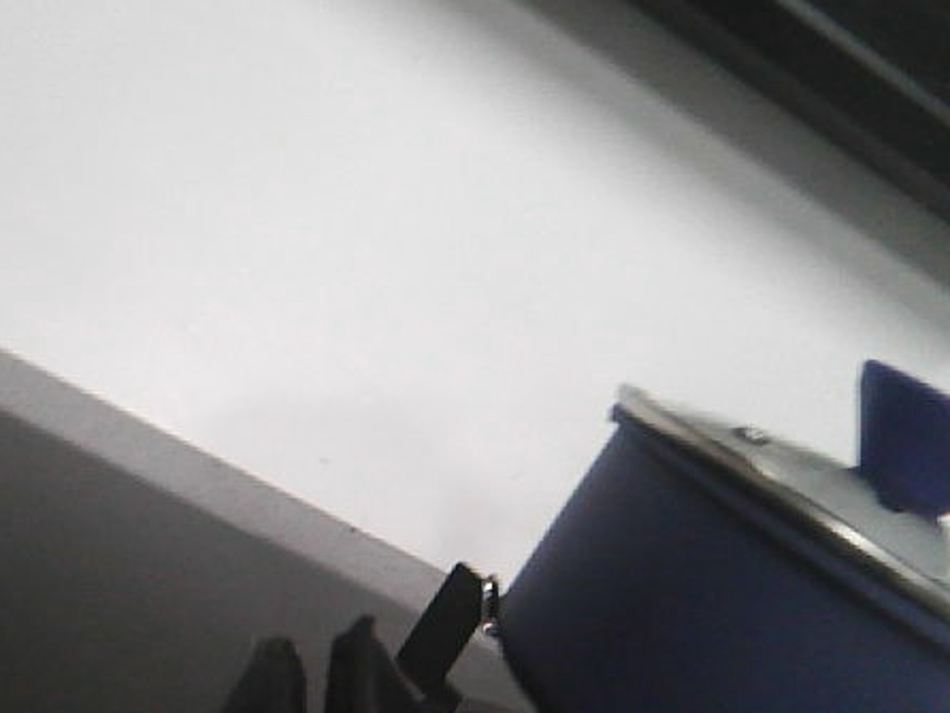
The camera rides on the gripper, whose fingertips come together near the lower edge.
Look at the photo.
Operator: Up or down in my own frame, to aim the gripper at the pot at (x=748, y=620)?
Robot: Move the gripper down.
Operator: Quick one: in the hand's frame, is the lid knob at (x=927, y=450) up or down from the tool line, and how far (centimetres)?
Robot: You'd move 4.2 cm down.
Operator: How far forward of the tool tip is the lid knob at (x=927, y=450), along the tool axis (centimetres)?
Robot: That'd be 17.6 cm.
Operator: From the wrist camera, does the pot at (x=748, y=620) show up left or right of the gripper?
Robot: The answer is right.
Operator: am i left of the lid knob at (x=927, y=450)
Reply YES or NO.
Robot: YES.
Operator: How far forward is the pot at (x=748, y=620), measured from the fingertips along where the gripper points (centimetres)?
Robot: 13.5 cm ahead.
